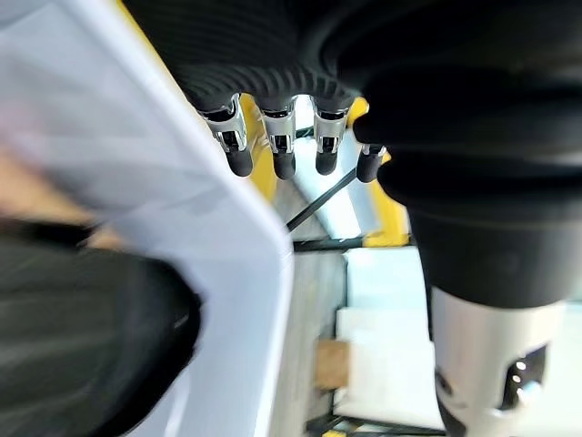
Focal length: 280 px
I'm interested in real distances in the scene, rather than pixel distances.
> The point at (137, 204) is how far from the point at (346, 36)? Answer in a sentence.
distance from the point at (346, 36) to the point at (137, 204) is roughly 24.3 cm
> How far from the camera would you say the point at (492, 213) is? Answer in a sentence.
From the viewpoint of this photo, the point at (492, 213) is 5.2 cm away.
> Say the depth of the point at (137, 204). Answer in a sentence.
From the lens, the point at (137, 204) is about 24.6 cm away.
> distance camera the point at (346, 36)
Answer in a sentence.
The distance from the camera to the point at (346, 36) is 5.2 cm.
> Going by depth from the camera, is the point at (421, 222) the nearer one relative to the point at (47, 96)? Write 1 for yes and 0 for no.
1
> At what distance from the camera does the point at (234, 57) appear? Answer in a sentence.
The point at (234, 57) has a depth from the camera of 7.0 cm.
